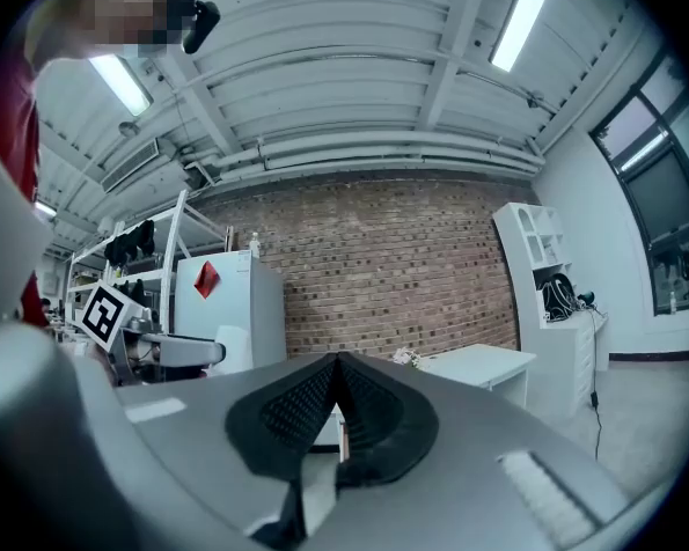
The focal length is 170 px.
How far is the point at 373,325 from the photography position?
51.47 inches

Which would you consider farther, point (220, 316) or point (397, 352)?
point (397, 352)

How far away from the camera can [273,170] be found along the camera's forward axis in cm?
137.9

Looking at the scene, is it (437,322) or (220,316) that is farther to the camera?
(437,322)

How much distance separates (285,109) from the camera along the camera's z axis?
44.30 inches

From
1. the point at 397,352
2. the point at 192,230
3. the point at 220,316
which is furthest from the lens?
the point at 192,230

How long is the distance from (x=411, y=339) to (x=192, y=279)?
4.963 feet

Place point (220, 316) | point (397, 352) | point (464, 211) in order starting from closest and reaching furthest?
point (220, 316)
point (397, 352)
point (464, 211)

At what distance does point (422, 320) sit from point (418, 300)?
159 mm

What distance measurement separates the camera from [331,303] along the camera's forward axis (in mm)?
1343

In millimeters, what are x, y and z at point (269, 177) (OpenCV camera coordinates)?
(-780, -1012, 1559)

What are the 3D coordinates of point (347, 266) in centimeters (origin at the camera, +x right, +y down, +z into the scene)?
(2.8, -7.0, 139.9)

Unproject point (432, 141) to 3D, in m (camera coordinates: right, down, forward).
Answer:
(0.790, -1.169, 1.204)

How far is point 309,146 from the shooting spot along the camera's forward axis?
1197mm

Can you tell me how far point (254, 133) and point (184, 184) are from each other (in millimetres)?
927

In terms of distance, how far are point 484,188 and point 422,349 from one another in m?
1.884

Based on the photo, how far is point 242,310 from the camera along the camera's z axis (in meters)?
0.738

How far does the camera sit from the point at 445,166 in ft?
5.169

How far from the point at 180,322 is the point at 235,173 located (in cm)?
136.5

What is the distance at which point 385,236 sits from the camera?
1446mm

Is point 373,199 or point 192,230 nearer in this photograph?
point 192,230

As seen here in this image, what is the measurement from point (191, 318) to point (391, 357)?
1.334m

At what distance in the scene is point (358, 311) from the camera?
1330 millimetres
